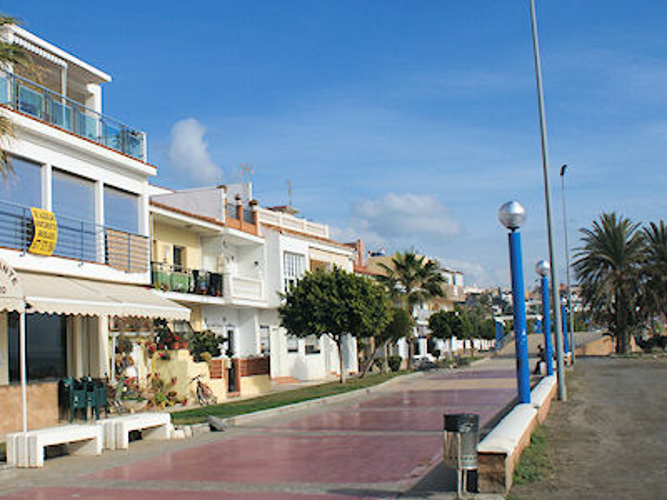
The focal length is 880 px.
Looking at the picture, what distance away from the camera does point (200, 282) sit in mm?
34363

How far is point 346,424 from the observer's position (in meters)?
19.7

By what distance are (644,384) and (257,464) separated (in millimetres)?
18481

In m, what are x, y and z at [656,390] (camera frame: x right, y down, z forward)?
(8.82, 3.90, 25.41)

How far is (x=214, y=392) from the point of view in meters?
29.2

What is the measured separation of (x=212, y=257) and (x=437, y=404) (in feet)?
52.6

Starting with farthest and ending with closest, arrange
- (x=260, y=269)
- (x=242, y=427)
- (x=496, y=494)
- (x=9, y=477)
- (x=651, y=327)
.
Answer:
(x=651, y=327), (x=260, y=269), (x=242, y=427), (x=9, y=477), (x=496, y=494)

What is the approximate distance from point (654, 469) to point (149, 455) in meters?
7.69

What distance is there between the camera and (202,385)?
27.7m

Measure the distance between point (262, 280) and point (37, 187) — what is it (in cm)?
2181

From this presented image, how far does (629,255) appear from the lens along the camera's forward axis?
6134cm

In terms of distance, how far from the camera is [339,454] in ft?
47.0

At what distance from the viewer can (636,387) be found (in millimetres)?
26947

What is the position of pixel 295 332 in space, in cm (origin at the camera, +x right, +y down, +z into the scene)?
(-155, 335, 3558)

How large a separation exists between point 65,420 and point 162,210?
11370 millimetres

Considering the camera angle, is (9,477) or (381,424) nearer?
(9,477)

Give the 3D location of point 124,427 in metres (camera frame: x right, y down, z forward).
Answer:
(-3.81, 3.24, 15.61)

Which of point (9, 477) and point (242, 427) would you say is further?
point (242, 427)

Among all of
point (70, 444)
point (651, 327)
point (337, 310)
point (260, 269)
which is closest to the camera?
point (70, 444)

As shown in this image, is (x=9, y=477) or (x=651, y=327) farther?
(x=651, y=327)

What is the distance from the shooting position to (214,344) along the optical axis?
32866 millimetres

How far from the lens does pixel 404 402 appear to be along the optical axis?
2600 centimetres

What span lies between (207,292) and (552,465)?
24055 millimetres
